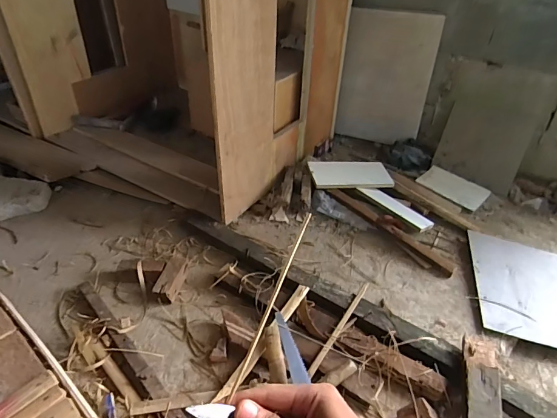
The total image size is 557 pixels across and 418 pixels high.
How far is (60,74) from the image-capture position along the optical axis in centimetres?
146.7

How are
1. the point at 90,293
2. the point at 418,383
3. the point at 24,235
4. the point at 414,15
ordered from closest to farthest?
1. the point at 418,383
2. the point at 90,293
3. the point at 24,235
4. the point at 414,15

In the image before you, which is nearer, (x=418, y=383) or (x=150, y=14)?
(x=418, y=383)

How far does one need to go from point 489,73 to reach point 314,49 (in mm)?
664

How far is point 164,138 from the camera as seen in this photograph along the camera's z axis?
5.337ft

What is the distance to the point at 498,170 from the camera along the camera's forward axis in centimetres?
142.7

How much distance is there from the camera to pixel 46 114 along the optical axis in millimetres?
1502

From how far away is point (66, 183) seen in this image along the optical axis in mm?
1372

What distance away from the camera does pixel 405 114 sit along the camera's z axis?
152.1cm

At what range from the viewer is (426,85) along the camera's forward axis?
56.46 inches

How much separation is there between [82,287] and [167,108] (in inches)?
33.52

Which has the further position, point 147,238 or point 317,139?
point 317,139

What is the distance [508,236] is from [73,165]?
1.502m

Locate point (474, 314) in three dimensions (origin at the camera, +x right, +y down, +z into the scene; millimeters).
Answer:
(512, 275, 984)

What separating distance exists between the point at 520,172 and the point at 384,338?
39.27 inches

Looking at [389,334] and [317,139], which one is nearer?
[389,334]

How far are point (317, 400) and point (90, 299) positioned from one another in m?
0.849

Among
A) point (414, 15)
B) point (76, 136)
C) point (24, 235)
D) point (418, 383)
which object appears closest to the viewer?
point (418, 383)

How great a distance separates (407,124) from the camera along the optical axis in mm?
1529

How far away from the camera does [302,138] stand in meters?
1.434

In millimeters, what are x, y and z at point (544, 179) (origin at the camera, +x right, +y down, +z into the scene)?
(1006, -112, 1425)

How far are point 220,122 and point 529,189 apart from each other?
1.173 meters

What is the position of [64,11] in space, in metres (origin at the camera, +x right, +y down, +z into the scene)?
(-0.752, -0.695, 1.384)
